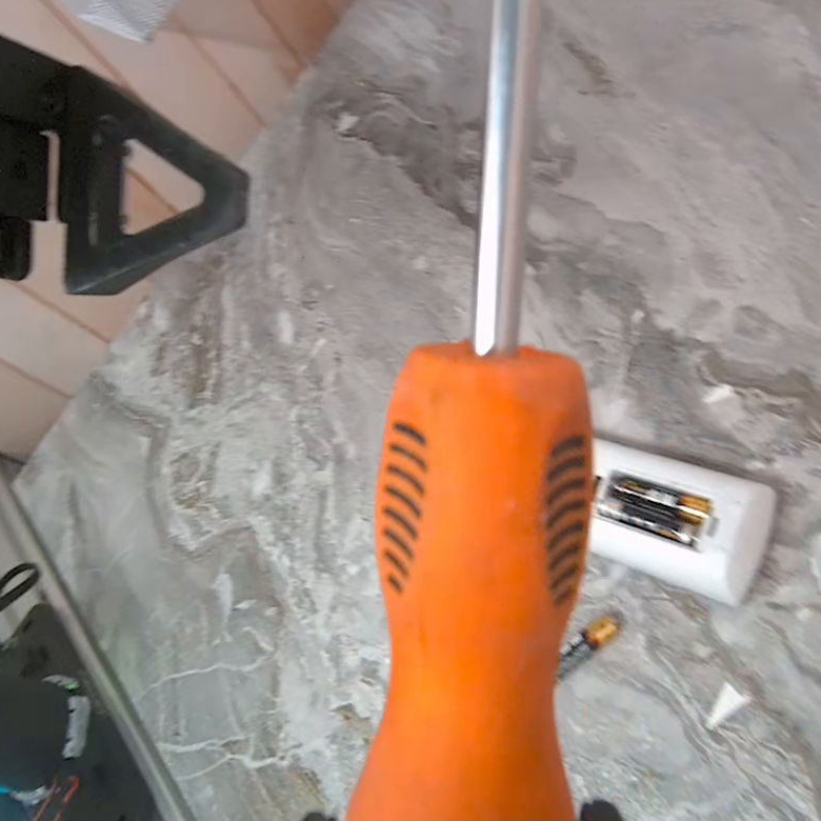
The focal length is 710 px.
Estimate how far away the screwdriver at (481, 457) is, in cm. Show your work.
Actual span: about 2.0 cm
Edge pixels: (381, 455), (591, 460)
Apparent span = sqrt((591 - 381)^2 + (460 - 455)^2) = 210 px
Depth = focal length * actual span / apparent span = 710 * 2.0 / 210 = 6.8 cm
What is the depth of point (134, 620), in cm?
47.4
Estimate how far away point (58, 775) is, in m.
0.427
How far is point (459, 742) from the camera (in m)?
0.067
